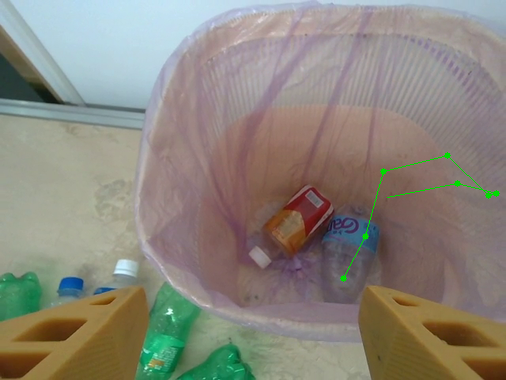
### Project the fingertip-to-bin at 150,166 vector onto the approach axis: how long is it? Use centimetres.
Looks like 10.8 cm.

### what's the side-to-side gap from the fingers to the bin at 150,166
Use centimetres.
For the bin at 150,166: 6.4 cm to the left.

